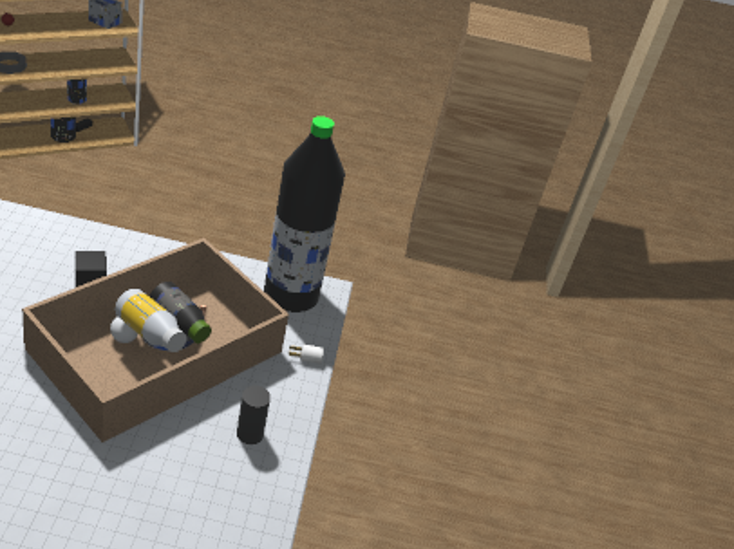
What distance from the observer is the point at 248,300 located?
1.371m

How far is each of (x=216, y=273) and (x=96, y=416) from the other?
1.071ft

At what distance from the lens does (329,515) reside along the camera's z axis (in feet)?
7.456

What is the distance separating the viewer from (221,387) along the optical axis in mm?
1291

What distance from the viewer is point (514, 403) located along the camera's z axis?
2.688 m

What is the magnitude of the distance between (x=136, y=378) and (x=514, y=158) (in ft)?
5.903

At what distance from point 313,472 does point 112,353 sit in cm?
115.5

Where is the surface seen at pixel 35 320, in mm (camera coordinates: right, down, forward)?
(-436, 61, 1215)

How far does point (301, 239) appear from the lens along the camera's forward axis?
1.347 meters

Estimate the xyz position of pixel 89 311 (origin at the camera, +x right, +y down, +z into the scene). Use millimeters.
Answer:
(-393, 53, 1315)

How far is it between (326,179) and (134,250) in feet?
1.226

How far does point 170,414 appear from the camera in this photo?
1.237 metres

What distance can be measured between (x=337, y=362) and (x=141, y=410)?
1493 millimetres

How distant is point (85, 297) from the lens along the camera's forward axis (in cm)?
129.3

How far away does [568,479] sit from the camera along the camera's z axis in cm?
251.1

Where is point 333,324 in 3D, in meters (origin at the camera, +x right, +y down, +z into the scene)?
(-0.051, 0.076, 1.433)

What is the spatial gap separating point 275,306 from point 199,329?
0.121m

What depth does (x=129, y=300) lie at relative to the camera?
1.257 metres
